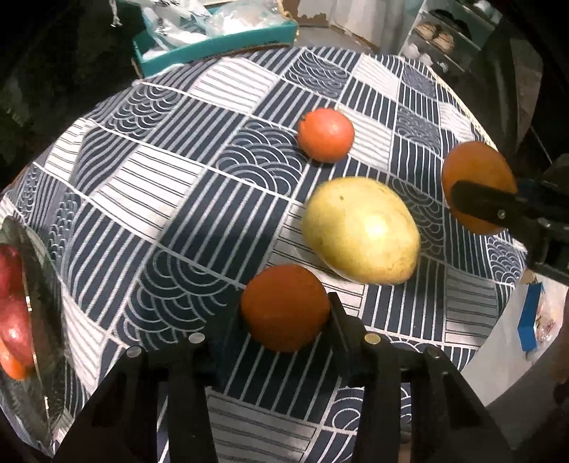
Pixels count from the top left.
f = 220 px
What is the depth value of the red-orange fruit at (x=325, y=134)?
14.7 centimetres
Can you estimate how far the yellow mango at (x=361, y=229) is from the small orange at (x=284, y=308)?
5.2 centimetres
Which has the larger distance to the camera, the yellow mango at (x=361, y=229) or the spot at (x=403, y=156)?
the spot at (x=403, y=156)
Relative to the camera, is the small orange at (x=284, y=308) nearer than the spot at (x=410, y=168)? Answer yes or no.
yes
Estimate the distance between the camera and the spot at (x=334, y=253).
10.9 centimetres
